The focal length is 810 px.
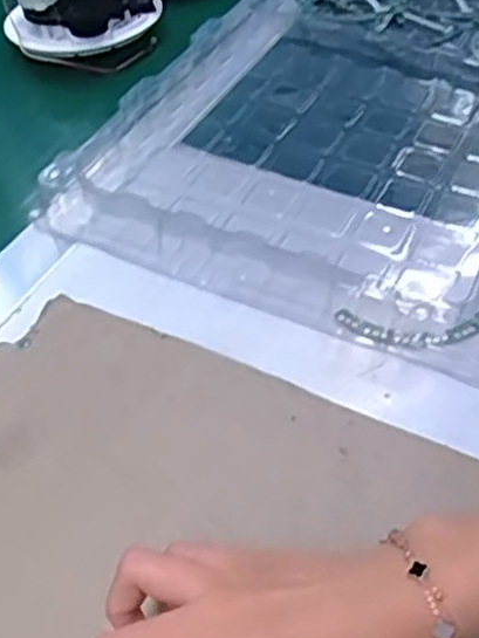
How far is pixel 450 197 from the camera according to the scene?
51.9 centimetres

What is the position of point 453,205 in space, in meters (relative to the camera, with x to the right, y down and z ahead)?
(0.139, -0.073, 0.518)

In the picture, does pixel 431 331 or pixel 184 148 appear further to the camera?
pixel 184 148

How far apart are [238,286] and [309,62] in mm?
245

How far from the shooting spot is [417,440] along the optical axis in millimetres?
398

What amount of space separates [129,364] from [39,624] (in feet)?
0.467

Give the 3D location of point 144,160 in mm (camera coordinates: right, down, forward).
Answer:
(-65, -109, 565)

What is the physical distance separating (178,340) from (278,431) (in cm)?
7.9

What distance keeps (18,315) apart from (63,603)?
0.176 meters

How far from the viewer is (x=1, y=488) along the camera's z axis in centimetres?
38.7

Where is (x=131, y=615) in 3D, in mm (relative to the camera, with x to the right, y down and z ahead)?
(-41, 114, 310)

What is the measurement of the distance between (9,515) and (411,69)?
445 millimetres

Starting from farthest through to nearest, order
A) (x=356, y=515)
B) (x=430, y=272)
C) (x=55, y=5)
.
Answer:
(x=55, y=5) > (x=430, y=272) > (x=356, y=515)

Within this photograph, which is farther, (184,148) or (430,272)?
(184,148)

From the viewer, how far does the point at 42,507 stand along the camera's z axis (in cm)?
37.9

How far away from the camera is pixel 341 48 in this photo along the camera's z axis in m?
0.632

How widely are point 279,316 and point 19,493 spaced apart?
169 millimetres

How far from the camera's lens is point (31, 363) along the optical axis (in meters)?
0.439

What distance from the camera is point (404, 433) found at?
1.313ft

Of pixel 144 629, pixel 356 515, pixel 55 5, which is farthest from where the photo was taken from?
pixel 55 5

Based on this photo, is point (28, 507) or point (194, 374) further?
point (194, 374)

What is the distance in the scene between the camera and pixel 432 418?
16.07 inches

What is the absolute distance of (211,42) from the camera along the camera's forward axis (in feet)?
1.998
